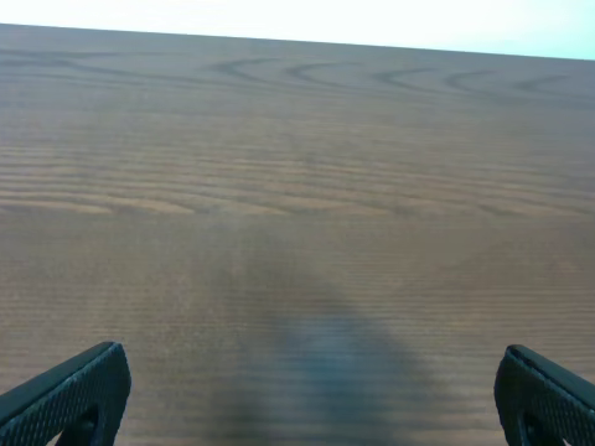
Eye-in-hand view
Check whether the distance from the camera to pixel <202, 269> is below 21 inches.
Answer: yes
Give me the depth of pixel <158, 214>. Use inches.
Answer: I'd estimate 12.4 inches.
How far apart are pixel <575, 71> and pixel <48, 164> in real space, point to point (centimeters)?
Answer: Looks like 69.7 centimeters.
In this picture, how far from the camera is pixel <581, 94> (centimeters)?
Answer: Maybe 52.9 centimeters.
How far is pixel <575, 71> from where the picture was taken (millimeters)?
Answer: It's 587 millimeters away.
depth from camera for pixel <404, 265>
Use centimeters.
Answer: It's about 29.6 centimeters away.
